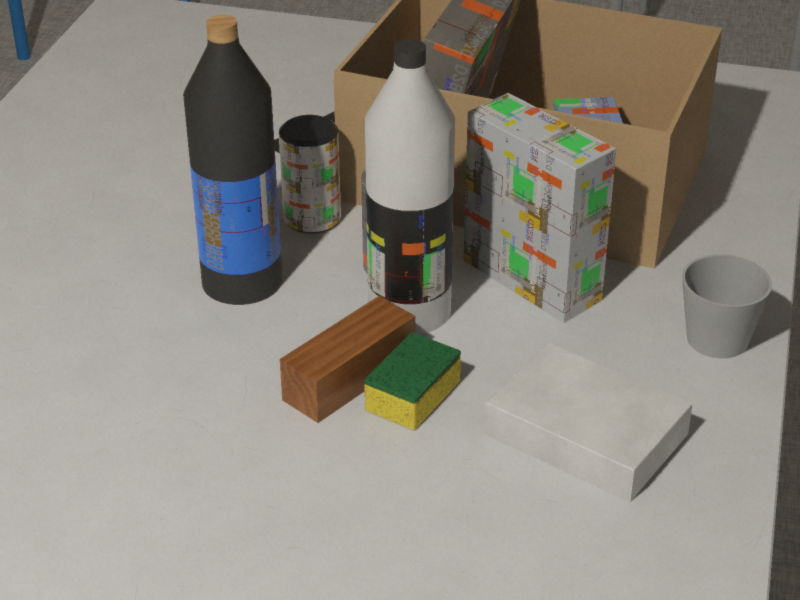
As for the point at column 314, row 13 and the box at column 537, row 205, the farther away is the point at column 314, row 13.
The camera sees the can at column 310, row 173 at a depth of 5.5 feet.
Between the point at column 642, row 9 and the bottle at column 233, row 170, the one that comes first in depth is the bottle at column 233, row 170.
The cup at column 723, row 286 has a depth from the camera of 5.2 feet.
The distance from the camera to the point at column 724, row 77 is 6.7 feet.
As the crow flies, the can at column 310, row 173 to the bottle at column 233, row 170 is 0.6 feet.
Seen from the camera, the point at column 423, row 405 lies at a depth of 4.8 feet.
